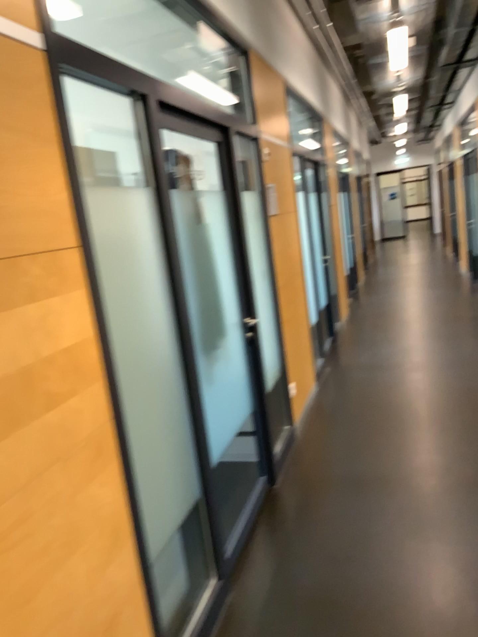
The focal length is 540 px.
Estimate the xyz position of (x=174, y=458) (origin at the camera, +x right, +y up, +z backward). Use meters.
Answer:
(-0.24, -0.55, -2.01)

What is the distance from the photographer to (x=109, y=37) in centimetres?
393

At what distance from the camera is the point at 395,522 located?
266 centimetres

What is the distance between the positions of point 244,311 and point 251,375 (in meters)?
0.38

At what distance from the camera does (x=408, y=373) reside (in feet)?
15.9

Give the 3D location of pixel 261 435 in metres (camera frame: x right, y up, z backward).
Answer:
(0.14, -0.73, -3.16)

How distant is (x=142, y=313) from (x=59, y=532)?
0.77 m

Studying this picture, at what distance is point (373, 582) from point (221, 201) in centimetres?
193

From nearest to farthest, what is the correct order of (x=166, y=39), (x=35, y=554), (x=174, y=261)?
(x=35, y=554) < (x=174, y=261) < (x=166, y=39)

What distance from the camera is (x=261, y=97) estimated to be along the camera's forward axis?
3633 mm

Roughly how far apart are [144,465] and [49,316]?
27.9 inches

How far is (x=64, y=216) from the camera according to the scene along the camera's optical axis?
1413 millimetres

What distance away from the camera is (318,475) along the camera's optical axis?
10.6ft

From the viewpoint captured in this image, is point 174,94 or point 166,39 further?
point 166,39

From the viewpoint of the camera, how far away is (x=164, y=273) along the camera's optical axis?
2.01 metres

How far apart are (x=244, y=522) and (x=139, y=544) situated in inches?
44.5

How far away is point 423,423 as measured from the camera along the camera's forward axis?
3814 mm

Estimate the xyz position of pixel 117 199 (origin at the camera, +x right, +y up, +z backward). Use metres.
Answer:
(-0.40, 0.37, -1.76)

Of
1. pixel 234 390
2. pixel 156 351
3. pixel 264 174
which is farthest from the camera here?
pixel 264 174

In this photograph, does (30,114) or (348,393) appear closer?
(30,114)

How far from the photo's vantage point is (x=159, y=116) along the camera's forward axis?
213 cm

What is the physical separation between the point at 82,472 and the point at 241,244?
77.3 inches

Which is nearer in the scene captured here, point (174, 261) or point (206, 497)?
point (174, 261)
